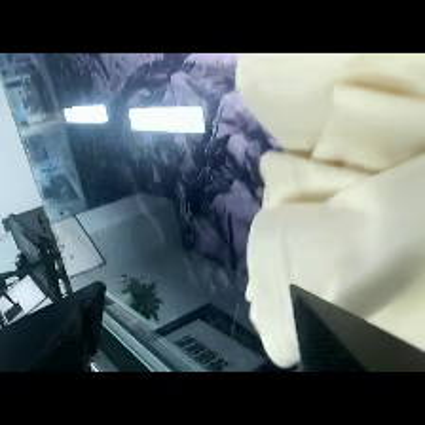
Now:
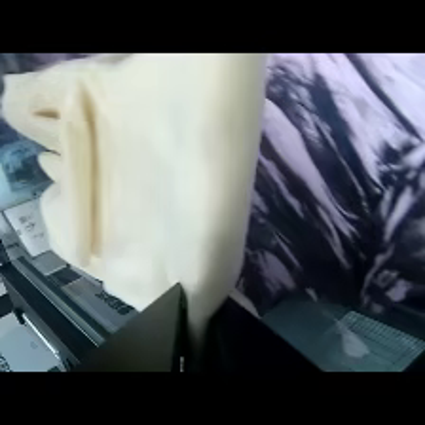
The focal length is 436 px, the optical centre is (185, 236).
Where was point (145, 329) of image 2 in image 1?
on the gripper
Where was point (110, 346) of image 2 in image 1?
on the gripper
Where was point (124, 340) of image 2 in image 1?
on the gripper
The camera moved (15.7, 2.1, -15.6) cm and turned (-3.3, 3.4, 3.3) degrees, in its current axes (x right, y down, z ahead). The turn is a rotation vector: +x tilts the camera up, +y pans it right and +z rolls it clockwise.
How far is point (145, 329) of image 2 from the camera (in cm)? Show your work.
In image 1: it moves with the camera, so can't triangulate
Depth ≈ 11.7 cm
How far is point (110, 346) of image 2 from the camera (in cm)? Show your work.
In image 1: it moves with the camera, so can't triangulate
Depth ≈ 10.7 cm
